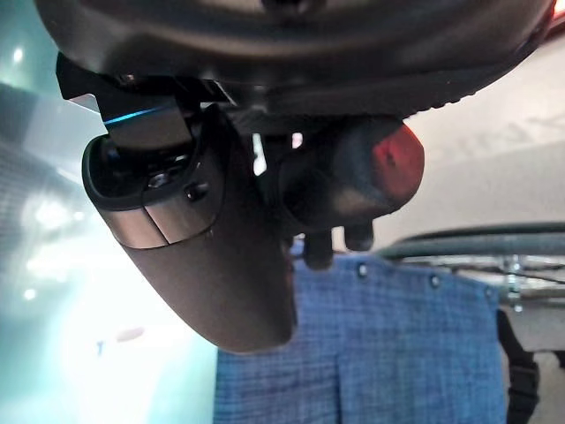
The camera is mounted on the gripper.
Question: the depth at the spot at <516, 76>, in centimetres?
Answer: ~68 centimetres

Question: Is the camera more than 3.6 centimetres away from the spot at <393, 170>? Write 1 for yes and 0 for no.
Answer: 1

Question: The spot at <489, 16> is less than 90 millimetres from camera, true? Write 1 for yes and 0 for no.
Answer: 1

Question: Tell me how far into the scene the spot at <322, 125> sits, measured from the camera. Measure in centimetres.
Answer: ~7 centimetres

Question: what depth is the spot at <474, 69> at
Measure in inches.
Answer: ~2 inches

